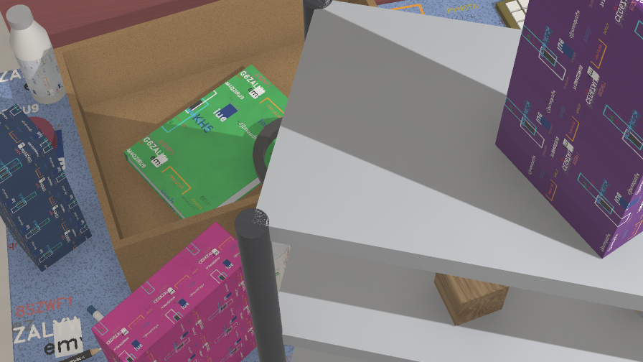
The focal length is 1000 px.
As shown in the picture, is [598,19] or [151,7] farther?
[151,7]

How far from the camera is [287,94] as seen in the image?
4.396ft

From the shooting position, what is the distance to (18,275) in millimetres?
1208

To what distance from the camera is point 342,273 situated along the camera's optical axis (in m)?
0.690

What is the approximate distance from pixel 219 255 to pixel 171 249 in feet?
0.543

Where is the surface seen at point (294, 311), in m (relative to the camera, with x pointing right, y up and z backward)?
(-0.018, -0.088, -0.675)

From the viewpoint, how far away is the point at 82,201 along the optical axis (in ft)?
4.137

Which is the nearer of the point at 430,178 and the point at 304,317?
the point at 430,178

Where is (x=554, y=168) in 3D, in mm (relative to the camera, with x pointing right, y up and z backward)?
(121, 7, -521)

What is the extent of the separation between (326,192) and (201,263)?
1.477ft

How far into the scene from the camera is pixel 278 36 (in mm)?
1360

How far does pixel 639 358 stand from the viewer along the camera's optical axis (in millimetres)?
654

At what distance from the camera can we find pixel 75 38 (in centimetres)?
162.7

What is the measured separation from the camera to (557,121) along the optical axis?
495 millimetres

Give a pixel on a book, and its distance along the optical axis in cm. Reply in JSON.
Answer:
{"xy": [210, 146], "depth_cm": 127.3}

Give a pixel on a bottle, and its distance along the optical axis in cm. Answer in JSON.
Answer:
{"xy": [34, 55], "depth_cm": 125.7}

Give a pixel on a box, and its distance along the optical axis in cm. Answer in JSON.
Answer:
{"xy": [36, 192], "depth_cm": 109.8}

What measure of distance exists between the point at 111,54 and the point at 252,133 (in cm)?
20.5

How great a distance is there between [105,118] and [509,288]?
0.780 meters

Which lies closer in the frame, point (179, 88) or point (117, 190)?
point (117, 190)
